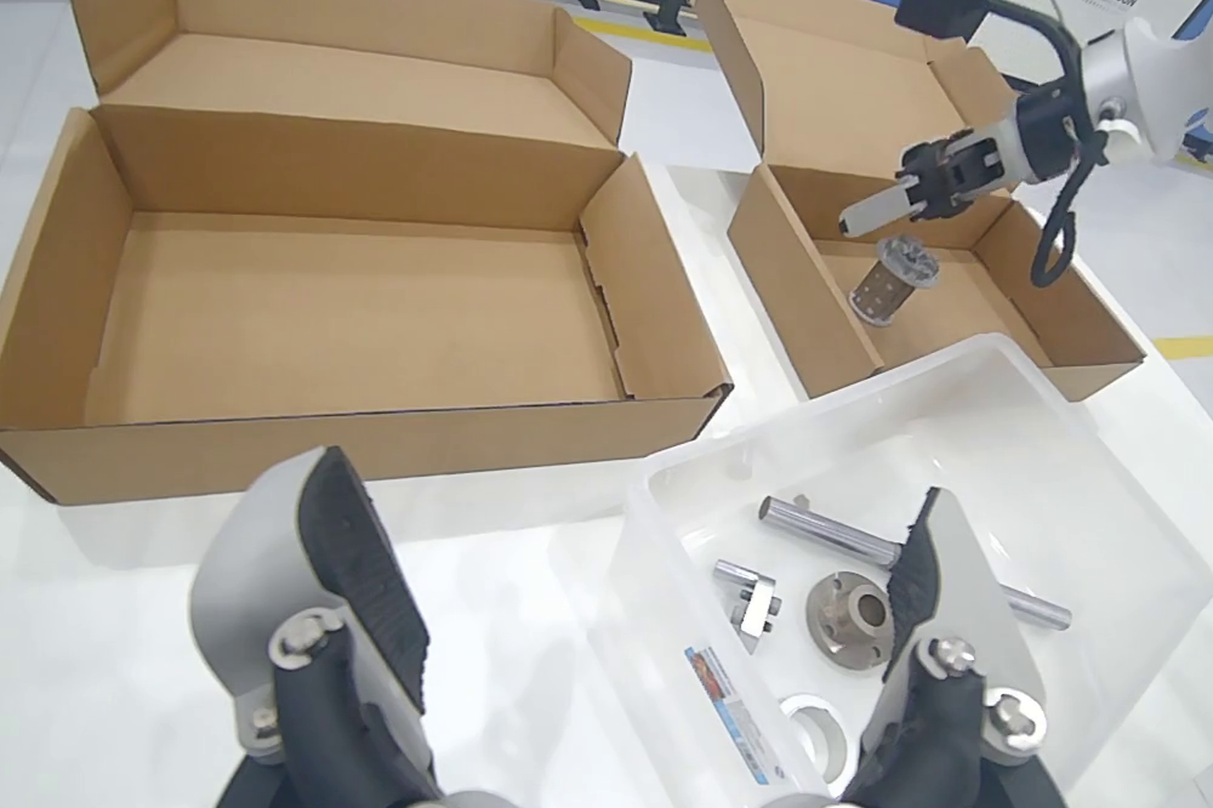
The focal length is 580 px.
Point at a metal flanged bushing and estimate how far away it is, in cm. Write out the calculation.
Position in the image: (849, 621)
Edge pixels: (838, 573), (862, 670)
Size in the image = √((862 − 838)² + (670 − 573)²) = 100 px
Actual size ≈ 5.5 cm
Distance from the camera = focal length × actual size / size in the image = 580 × 5.5 / 100 = 31.9 cm
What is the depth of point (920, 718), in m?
0.075
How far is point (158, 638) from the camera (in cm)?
24.2
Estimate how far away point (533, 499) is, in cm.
32.7
